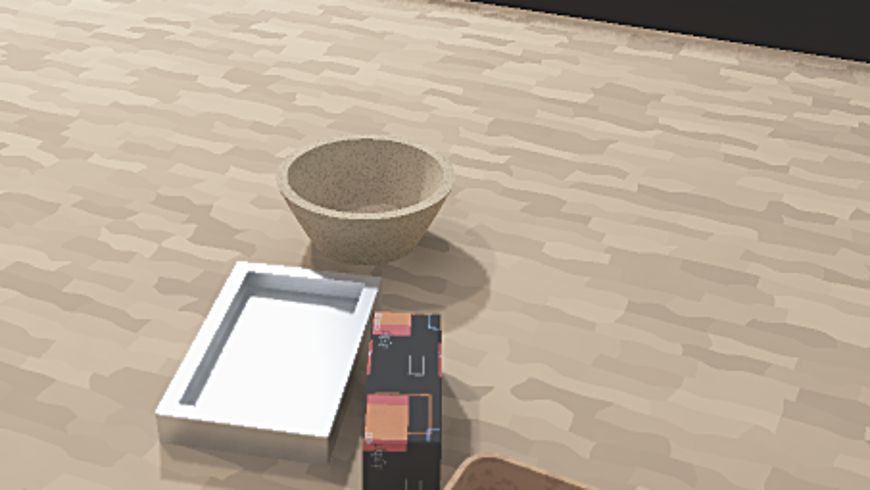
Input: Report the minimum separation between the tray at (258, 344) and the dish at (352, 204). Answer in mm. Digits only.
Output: 19
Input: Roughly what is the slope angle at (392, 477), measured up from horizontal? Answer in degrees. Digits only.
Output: 90
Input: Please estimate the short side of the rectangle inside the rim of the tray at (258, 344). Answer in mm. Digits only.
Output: 51
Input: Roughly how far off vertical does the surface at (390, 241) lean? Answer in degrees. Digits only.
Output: 26
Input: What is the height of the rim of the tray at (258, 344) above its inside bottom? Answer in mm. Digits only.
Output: 8
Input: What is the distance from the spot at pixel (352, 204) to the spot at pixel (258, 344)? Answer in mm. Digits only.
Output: 119
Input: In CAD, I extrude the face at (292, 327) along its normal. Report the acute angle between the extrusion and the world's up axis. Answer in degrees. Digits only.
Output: 0
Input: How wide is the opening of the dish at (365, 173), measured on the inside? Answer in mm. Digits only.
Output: 71
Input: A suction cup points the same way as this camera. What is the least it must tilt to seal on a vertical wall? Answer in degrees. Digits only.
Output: 32
